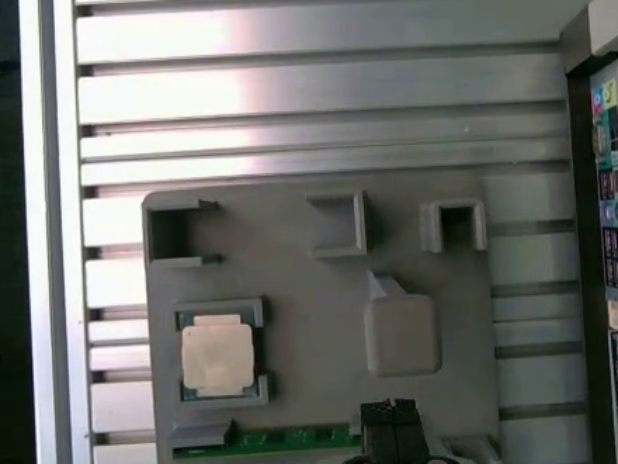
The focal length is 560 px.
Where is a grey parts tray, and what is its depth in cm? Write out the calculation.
Location: (322, 281)
Endpoints: (151, 346), (490, 322)
Span in pixels = √((490 − 151)² + (346 − 322)²) = 340 px
True span ≈ 21.7 cm
Depth = focal length × true span ÷ span in pixels = 560 × 21.7 ÷ 340 = 35.7 cm
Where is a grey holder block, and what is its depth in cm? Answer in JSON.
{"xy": [452, 222], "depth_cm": 34.6}
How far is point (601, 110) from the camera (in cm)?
33.7
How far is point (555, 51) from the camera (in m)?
0.369
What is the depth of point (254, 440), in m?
0.337
